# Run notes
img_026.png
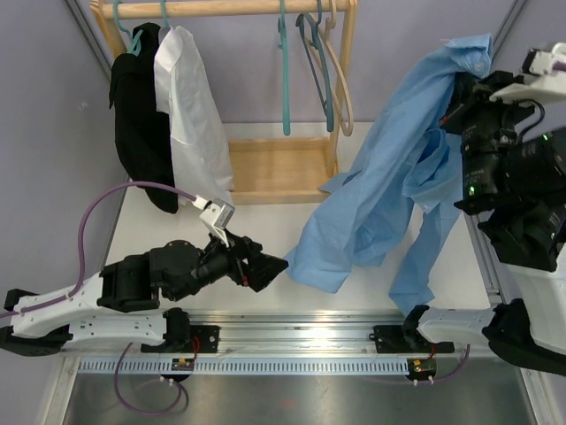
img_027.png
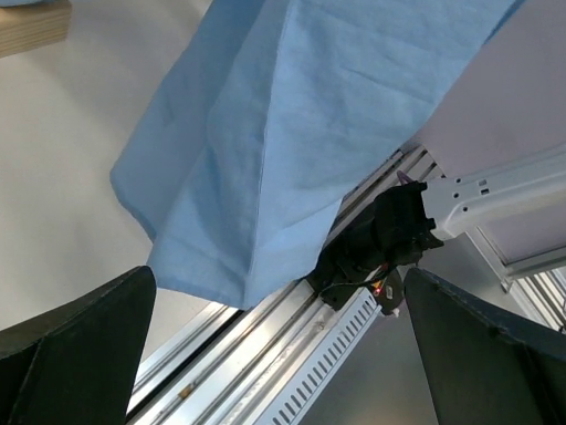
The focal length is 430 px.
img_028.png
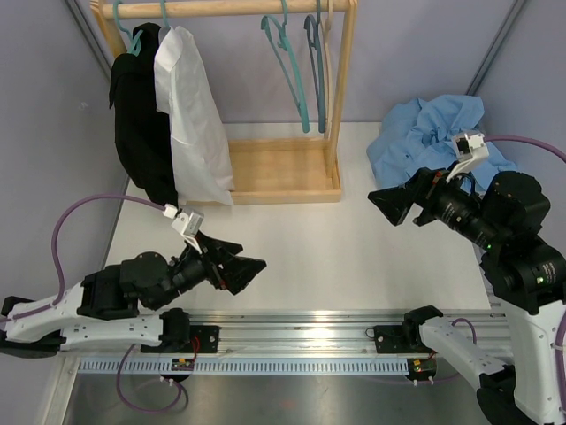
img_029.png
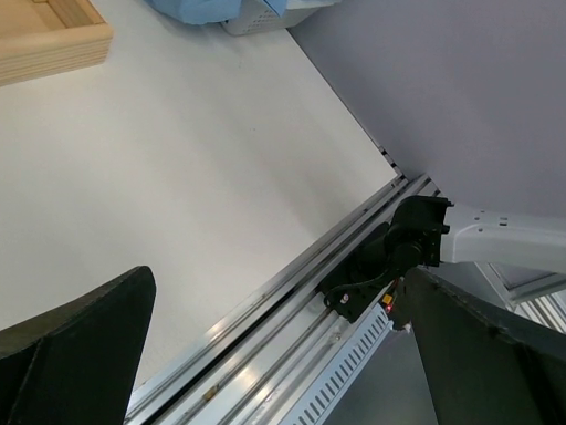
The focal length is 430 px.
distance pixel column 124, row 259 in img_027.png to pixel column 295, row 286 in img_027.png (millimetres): 210
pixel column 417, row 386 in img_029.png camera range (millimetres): 587
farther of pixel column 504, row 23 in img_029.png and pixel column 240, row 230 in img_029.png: pixel column 504, row 23 in img_029.png
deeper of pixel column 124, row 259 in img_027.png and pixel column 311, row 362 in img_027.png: pixel column 311, row 362 in img_027.png
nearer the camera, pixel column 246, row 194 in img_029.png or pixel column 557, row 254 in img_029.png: pixel column 557, row 254 in img_029.png
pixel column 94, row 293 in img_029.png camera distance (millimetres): 116
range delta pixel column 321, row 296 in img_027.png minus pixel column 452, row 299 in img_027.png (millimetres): 438
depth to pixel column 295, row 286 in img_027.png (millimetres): 543
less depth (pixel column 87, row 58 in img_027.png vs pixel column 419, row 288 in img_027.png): pixel column 419, row 288 in img_027.png
